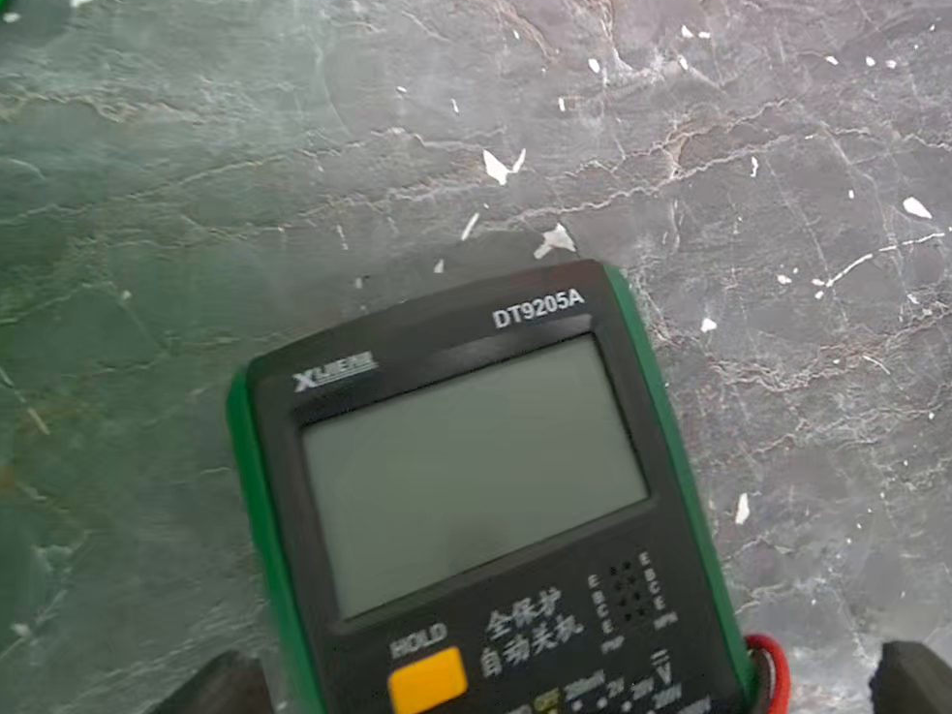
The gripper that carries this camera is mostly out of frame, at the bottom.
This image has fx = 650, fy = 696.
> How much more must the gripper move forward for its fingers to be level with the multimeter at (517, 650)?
It's 0.6 in.
